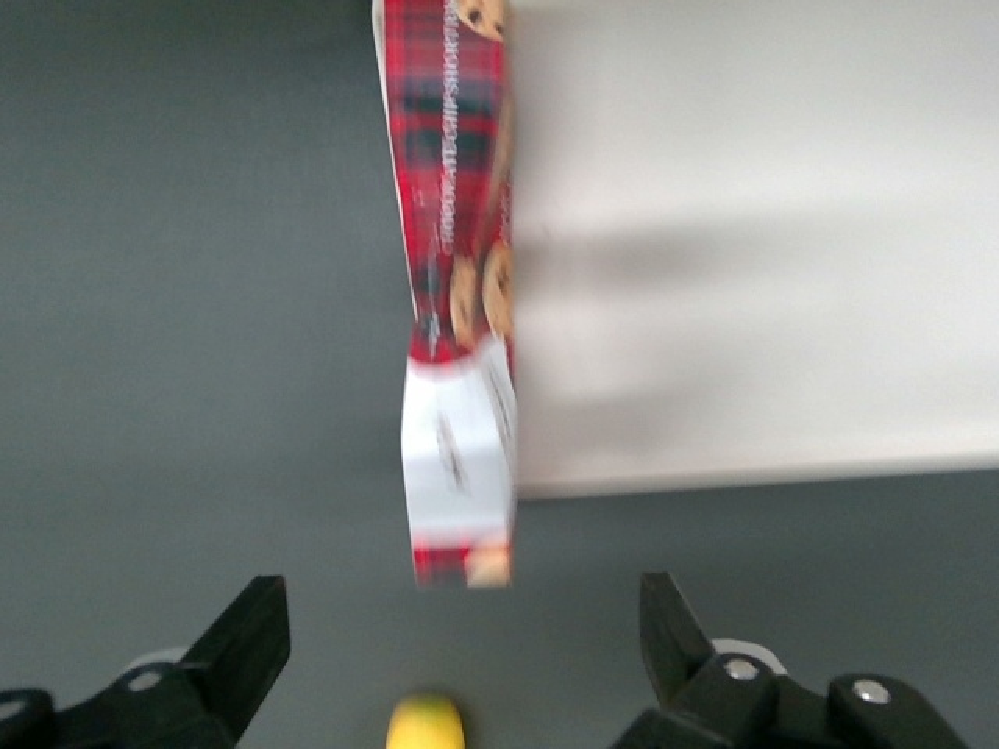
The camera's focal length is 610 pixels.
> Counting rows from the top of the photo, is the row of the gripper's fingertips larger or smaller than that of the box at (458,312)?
The row number is larger for the gripper's fingertips.
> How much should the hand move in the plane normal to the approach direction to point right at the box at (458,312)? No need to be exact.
Slide 3 millimetres to the left and 68 millimetres up.
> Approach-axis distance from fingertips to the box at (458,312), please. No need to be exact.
The box at (458,312): 59 millimetres.
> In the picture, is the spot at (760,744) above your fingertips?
No.
